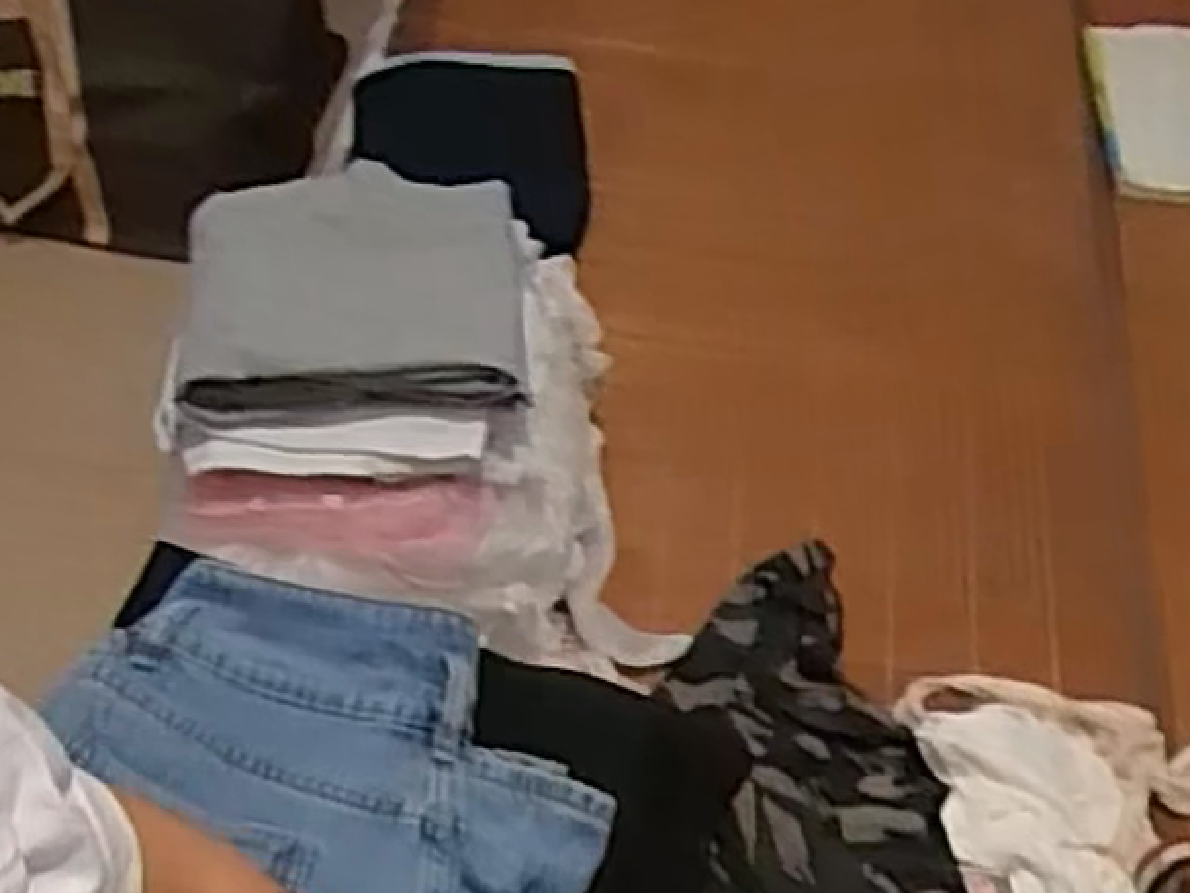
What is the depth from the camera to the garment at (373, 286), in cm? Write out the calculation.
Opposite edges: (187, 288), (525, 286)
Actual size parallel to the image plane ≈ 24.0 cm
Size in pixels = √((525 − 187)² + (288 − 286)²) = 338 px
Focal length ≈ 1440 px
Depth = focal length × actual size ÷ size in pixels = 1440 × 24.0 ÷ 338 = 102.2 cm
